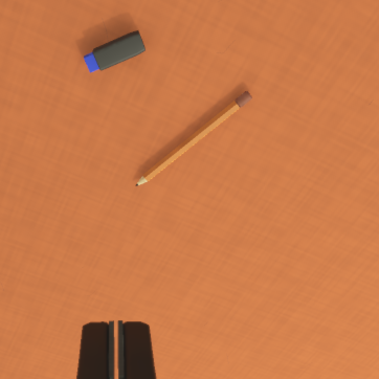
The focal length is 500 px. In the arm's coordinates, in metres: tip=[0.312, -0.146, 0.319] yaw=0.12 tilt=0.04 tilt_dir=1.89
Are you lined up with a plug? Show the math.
Plug: pixel (115, 51)
Going straight down, the gripper lands at: (116, 63)
Error right in the image ≈ 0.000 m
Error up in the image ≈ 0.008 m
Image right, in the arm's axes = (cos(yaw), sin(yaw)) = (cos(0.12), sin(0.12)) = (0.993, 0.120)
Image up, in the arm's axes = (-sin(yaw), cos(yaw)) = (-0.120, 0.993)
Move = error right * image right + error up * image up = 0.000 * (0.993, 0.120) + 0.008 * (-0.120, 0.993) = (-0.001, 0.008) m
Target = tip + move = (0.312, -0.146) + (-0.001, 0.008) = (0.311, -0.138) m
Distance to move = sqrt((-0.001)^2 + 0.008^2) = 0.008 m
Lined up (within 0.02 m)? 0.008 < 0.02, so yes
